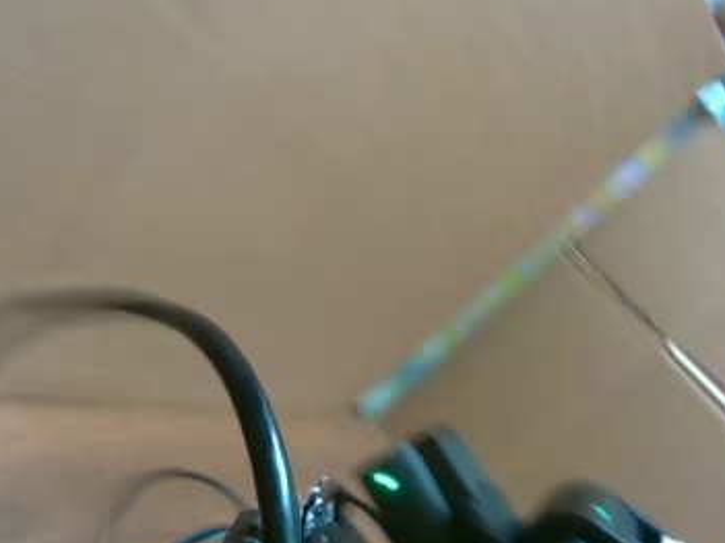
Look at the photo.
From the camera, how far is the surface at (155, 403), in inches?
That's 31.3 in.
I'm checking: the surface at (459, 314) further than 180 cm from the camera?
No
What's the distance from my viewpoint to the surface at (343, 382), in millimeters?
I'd say 1062 mm.
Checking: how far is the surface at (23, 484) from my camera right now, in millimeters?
Close to 579 mm.
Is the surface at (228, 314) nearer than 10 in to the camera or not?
No
